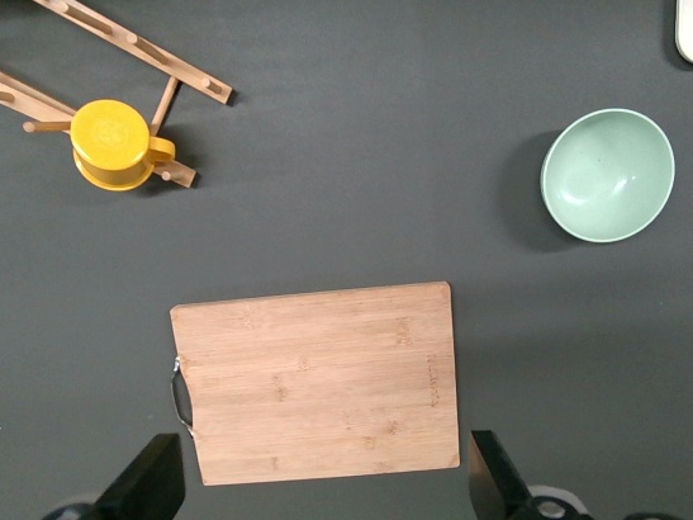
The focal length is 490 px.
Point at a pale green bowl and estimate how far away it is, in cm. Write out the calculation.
Location: (608, 175)
Opposite edges: (563, 130), (653, 220)
Size in the image = √((653 − 563)² + (220 − 130)²) = 127 px
Actual size ≈ 13.2 cm
Distance = focal length × actual size ÷ size in the image = 490 × 13.2 ÷ 127 = 50.9 cm
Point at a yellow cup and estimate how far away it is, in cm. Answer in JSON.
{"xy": [112, 143], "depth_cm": 45.2}
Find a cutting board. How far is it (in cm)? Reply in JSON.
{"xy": [316, 381], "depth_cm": 59.6}
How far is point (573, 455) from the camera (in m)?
0.62
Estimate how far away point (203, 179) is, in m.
0.56
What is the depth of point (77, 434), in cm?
63.0
